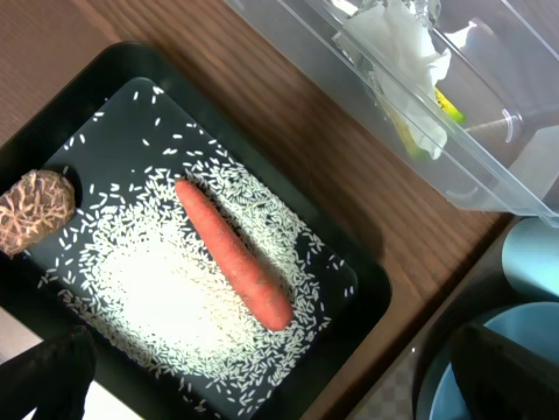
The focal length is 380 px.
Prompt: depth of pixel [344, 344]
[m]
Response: about 0.293 m

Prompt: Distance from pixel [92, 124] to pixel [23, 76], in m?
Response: about 0.060 m

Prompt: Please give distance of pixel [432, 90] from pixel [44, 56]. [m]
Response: about 0.297 m

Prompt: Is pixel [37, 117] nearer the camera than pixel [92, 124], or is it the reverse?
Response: pixel [37, 117]

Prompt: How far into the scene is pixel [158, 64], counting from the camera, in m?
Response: about 0.263 m

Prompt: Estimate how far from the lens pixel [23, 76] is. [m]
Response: about 0.274 m

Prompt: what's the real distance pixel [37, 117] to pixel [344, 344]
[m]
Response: about 0.269 m

